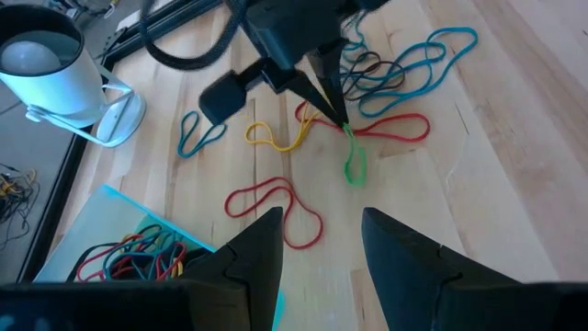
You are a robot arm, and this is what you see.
In camera coordinates, the surface at <262, 281> has a depth of 0.070 metres.
The camera's distance to the surface at <481, 116> comes out to 0.251 metres.
Of the surface at <166, 74> and the surface at <496, 45>, the one nearer the lens is the surface at <496, 45>.
The depth at the surface at <212, 71> is 0.461 metres.
Between the surface at <16, 127> and the surface at <171, 244>, the one that lies farther from the camera is the surface at <16, 127>.
